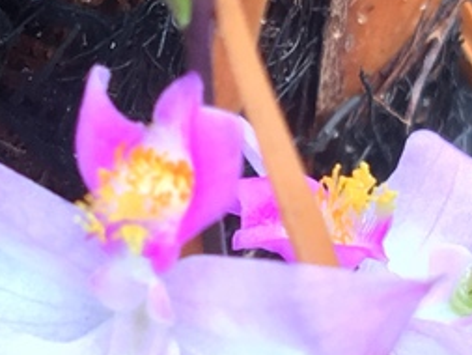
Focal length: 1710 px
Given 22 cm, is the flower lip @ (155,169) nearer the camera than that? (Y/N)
Y

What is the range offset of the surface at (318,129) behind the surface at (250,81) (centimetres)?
4.9

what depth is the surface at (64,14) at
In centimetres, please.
14.0

